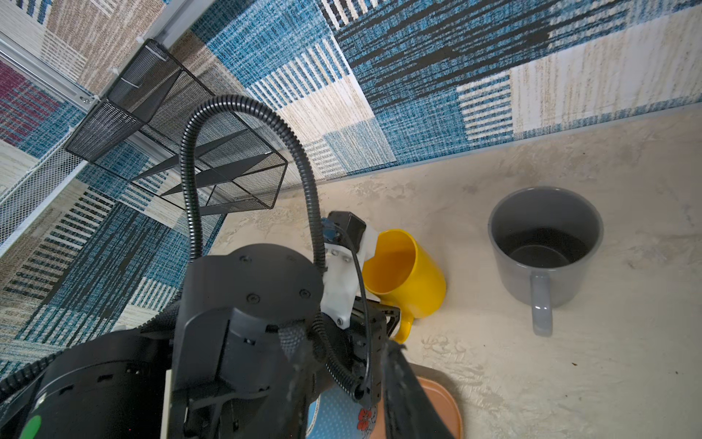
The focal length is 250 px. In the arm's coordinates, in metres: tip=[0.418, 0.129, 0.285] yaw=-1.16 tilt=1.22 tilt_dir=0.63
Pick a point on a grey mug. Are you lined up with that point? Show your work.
Grey mug: pixel (545, 247)
Going straight down, the gripper lands at: (469, 406)
Offset right in the picture ≈ 0.134 m
Offset up in the picture ≈ 0.137 m
Picture right, in the arm's axes = (cos(yaw), sin(yaw)) = (cos(-1.16), sin(-1.16)) = (0.399, -0.917)
Picture up, in the arm's axes = (-sin(yaw), cos(yaw)) = (0.917, 0.399)
Move = offset right × picture right + offset up × picture up = 0.134 × (0.399, -0.917) + 0.137 × (0.917, 0.399) = (0.179, -0.068) m
New position = tip + move = (0.418, 0.129) + (0.179, -0.068) = (0.597, 0.061) m
Length of the move = √(0.179² + (-0.068)²) = 0.191 m
Lined up (within 0.02 m)? 0.191 ≥ 0.02, so no
